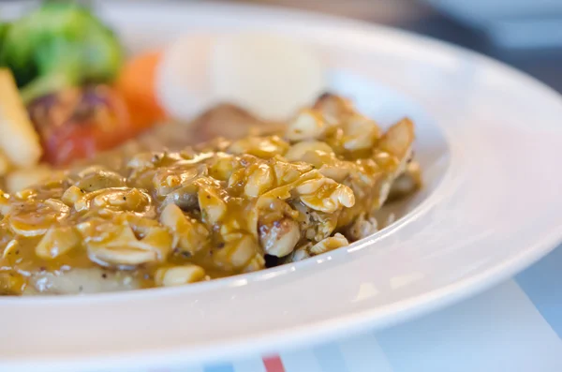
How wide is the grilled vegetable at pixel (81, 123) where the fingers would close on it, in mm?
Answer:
33 mm
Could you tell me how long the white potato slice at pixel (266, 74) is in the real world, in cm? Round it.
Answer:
4 cm
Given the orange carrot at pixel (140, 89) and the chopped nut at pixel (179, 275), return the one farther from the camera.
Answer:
the orange carrot
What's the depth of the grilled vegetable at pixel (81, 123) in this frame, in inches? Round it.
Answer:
13 in
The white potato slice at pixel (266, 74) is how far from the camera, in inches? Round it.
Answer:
13 in
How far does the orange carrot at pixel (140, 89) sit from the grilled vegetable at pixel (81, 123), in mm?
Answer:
42 mm
